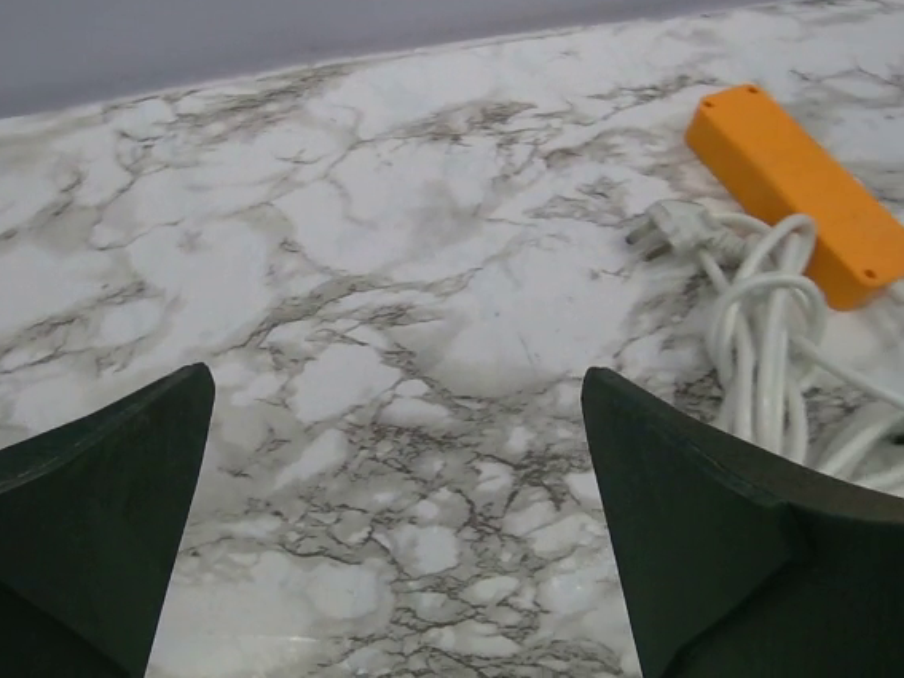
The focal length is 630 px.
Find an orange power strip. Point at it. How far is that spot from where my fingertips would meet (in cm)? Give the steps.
Where the fingertips would meet: at (396, 382), depth ≈ 14.9 cm
Orange power strip: at (772, 166), depth ≈ 37.6 cm
Forward = object depth - fingertip depth = 37.6 - 14.9 = 22.7 cm
Right of the fingertips ≈ 21.8 cm
Down from the fingertips ≈ -10.1 cm
Distance = √(forward² + right² + down²) = √(22.7² + 21.8² + (-10.1)²) = 33.1 cm
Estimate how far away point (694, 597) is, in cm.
8.9
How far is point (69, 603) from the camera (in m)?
0.09
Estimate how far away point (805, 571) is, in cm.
6.3
